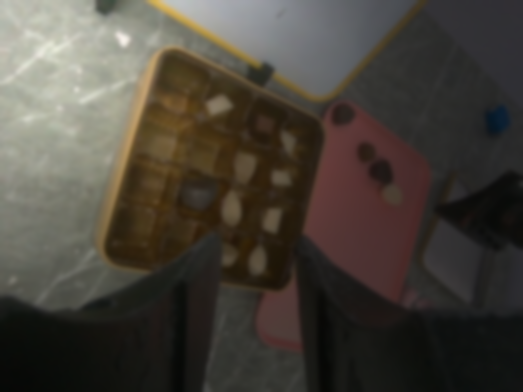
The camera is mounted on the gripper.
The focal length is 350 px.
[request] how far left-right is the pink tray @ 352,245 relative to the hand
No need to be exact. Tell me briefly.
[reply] Something like 0.11 meters right.
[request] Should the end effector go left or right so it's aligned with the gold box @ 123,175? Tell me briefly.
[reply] Hmm, left.
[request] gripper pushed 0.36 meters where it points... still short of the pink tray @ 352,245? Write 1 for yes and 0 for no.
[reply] 0
